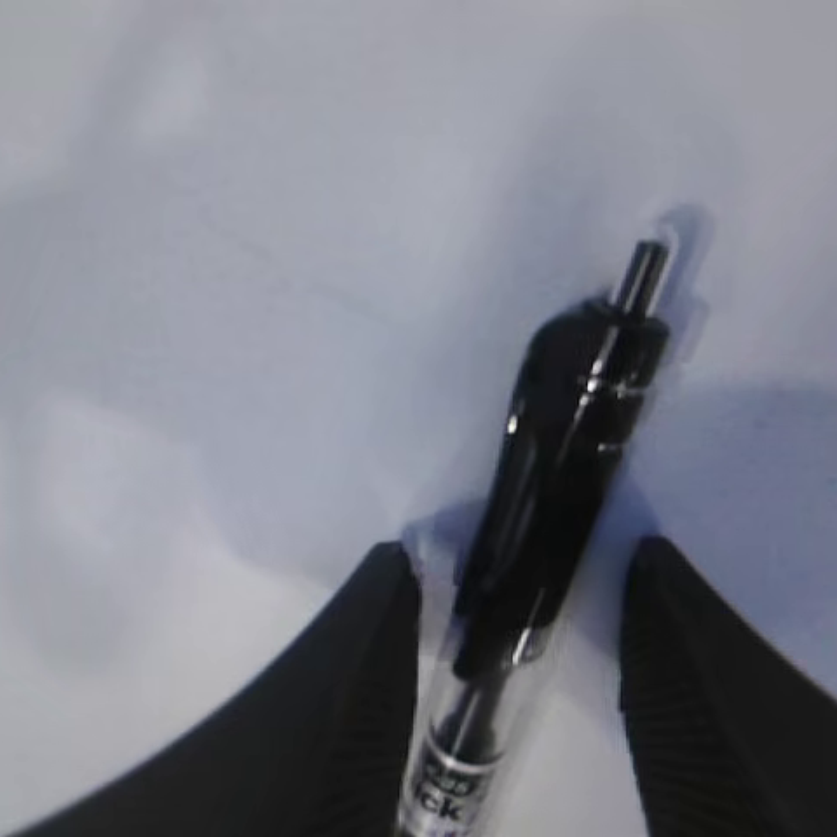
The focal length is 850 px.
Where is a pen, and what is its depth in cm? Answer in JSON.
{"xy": [590, 365], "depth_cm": 9.9}
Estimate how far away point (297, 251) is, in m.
0.11
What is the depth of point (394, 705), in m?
0.10
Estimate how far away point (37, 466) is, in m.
0.12
